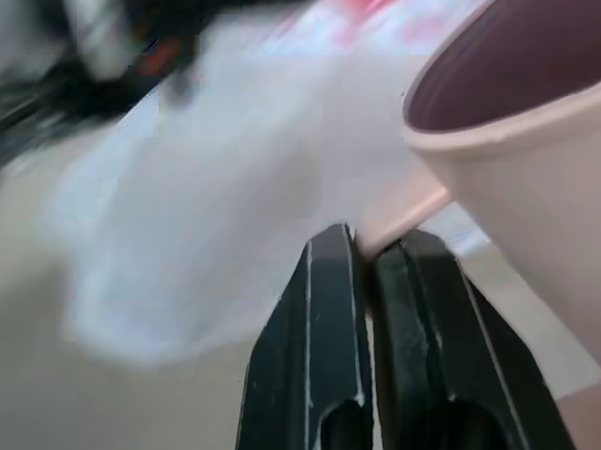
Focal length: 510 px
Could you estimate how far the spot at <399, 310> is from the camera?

about 2.7 in

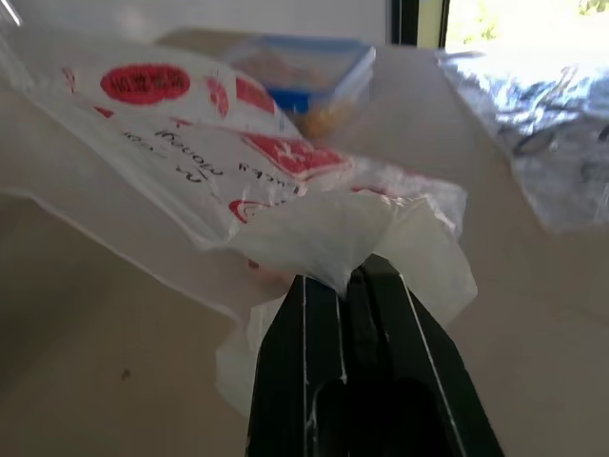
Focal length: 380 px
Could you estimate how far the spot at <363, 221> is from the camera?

about 3.4 in

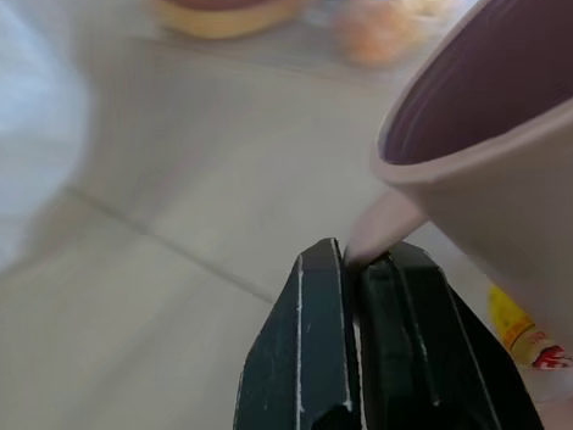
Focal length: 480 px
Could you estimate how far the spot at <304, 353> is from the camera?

about 2.4 in

